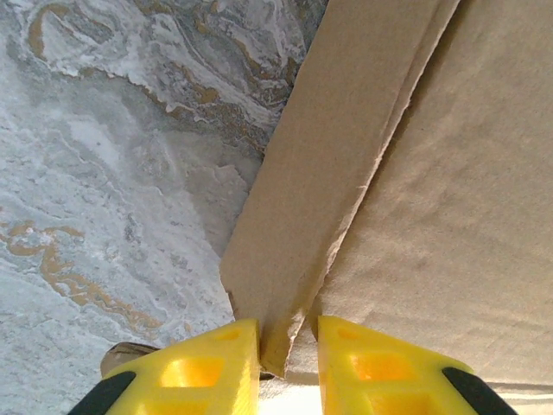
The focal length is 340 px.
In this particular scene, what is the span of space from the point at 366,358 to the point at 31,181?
0.104 metres

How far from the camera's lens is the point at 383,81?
7.9cm

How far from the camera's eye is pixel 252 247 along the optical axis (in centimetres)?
11.3

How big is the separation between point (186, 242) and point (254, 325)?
0.053 meters

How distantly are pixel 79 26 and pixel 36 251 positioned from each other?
0.069 m

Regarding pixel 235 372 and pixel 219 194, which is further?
pixel 219 194

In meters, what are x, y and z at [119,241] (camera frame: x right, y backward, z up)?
(-0.056, -0.116, -0.012)

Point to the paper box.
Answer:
(431, 216)

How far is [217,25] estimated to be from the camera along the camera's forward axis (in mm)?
100

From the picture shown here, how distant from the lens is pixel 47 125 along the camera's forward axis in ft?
0.313

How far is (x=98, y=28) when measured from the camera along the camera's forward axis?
0.296ft

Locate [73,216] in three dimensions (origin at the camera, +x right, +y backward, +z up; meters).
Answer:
(-0.066, -0.108, -0.003)

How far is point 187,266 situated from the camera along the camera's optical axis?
13.0 centimetres

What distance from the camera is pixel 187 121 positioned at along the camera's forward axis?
0.355 feet

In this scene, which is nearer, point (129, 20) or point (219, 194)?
point (129, 20)

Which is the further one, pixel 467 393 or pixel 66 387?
pixel 66 387

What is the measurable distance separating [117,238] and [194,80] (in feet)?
0.193

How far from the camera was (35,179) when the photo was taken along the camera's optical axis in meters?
0.100
